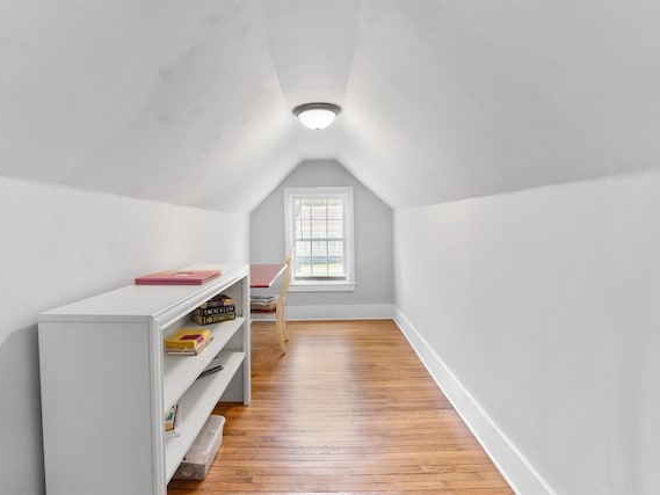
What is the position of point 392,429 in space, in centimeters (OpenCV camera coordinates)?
(40, 118, 269)

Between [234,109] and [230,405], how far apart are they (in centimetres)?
210

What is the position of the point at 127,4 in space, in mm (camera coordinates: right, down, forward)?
(-581, -696, 1162)

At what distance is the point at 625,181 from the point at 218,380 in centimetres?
230

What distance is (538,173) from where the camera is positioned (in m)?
1.77

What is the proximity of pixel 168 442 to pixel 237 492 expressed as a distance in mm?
500

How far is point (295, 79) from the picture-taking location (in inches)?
99.0

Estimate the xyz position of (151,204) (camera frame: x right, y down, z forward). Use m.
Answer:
(-1.11, -0.27, 2.53)

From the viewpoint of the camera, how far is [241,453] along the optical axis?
7.92 feet

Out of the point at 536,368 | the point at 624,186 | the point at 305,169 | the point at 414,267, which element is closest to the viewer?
the point at 624,186

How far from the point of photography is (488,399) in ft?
8.13

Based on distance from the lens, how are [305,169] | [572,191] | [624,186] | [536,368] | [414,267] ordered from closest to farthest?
[624,186]
[572,191]
[536,368]
[414,267]
[305,169]

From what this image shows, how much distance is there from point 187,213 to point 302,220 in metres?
2.79

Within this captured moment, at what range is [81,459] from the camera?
142 cm

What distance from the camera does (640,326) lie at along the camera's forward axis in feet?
4.32

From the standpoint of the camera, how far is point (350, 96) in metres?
2.78

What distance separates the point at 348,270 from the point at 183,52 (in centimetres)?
448

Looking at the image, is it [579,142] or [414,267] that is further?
[414,267]

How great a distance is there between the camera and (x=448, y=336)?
10.9 feet

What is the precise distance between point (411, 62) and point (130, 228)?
5.50ft

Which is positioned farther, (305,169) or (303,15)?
(305,169)

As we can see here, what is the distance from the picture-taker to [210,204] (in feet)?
12.2

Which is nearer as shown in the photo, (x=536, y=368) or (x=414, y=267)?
(x=536, y=368)
